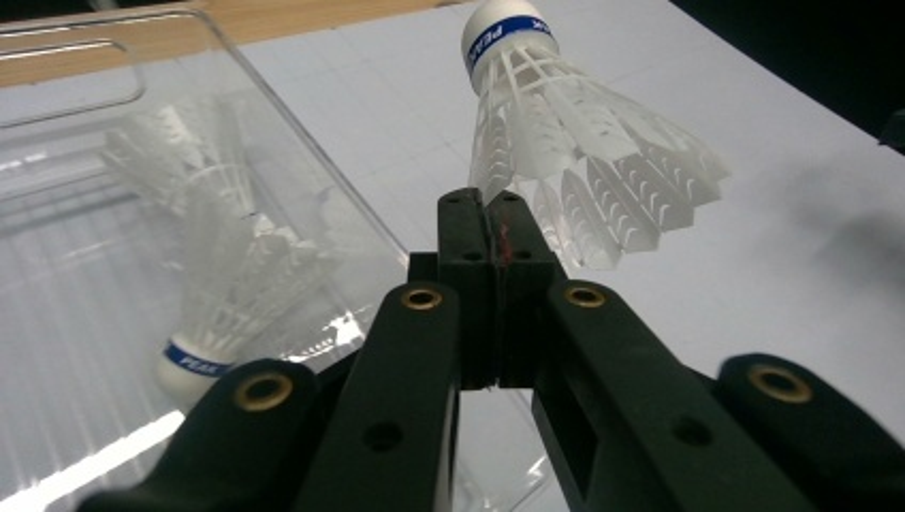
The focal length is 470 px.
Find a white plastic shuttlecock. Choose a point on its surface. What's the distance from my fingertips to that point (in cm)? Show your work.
Where the fingertips would meet: at (473, 236), depth ≈ 10.8 cm
White plastic shuttlecock: at (173, 150), depth ≈ 20.0 cm
Ahead = object depth - fingertip depth = 20.0 - 10.8 = 9.2 cm
Right of the fingertips ≈ -12.6 cm
Down from the fingertips ≈ -4.2 cm
Total distance = sqrt(ahead^2 + right^2 + down^2) = sqrt(9.2^2 + (-12.6)^2 + (-4.2)^2) = 16.2 cm
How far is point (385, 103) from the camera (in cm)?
33.0
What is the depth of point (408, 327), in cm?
7.1
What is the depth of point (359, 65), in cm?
34.9
